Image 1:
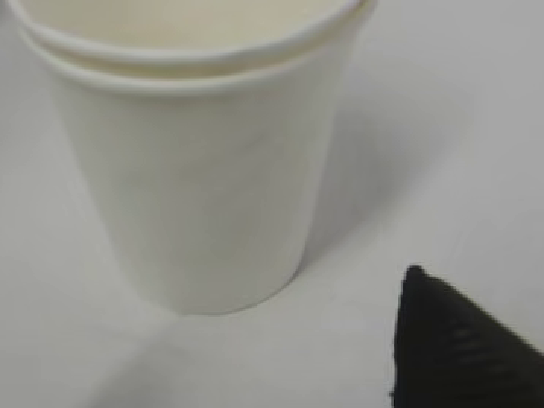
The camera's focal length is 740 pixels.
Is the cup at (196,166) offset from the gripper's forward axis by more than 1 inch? no
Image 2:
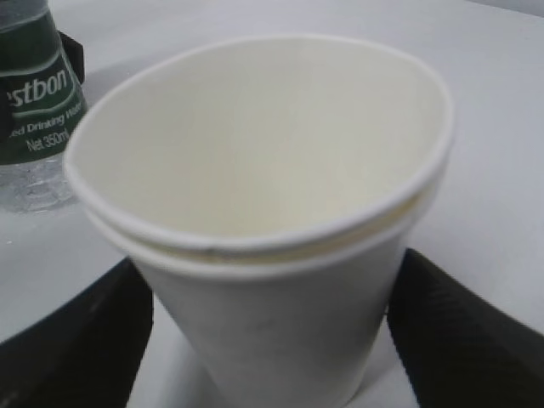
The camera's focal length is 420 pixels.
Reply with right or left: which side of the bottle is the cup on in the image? right
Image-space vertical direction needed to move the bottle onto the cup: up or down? down
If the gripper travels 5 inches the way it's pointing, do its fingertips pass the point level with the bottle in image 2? yes
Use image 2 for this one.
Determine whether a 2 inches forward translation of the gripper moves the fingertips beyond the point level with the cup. yes
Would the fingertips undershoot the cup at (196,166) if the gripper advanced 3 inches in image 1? no
